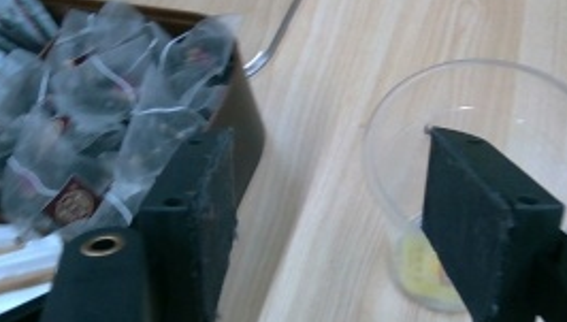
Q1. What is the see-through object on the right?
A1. It is a clear cup.

Q2. What's the camera's distance to the cup at 548,133, in millimetres? Leave out the unit.
A2. 240

Q3. What's the front-to-back distance from the spot at pixel 35,184 to the spot at pixel 33,30, relative to the camera, in millimetres? Leave out the unit.
A3. 75

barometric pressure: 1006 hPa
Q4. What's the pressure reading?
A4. The barometric pressure reads 1006 hPa.

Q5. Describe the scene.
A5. A black gripper with two worn jaws is over a light wood-grain surface. On one side is a brown container filled with sheer pouches that have strings and tags, and on the other is a clear cup with something yellowish at the bottom. Part of a curved metal object shows near the top.

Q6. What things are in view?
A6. Clear cup, brown container, sheer pouches, gripper jaws, curved metal object, wood-grain surface

Q7. For this photo, is the spot at pixel 514,94 or the spot at pixel 192,124 closer to the camera?
A7. spot at pixel 192,124

Q8. I'm trying to tell which is farther from the camera, the spot at pixel 412,280 or the spot at pixel 28,99.
A8. spot at pixel 28,99

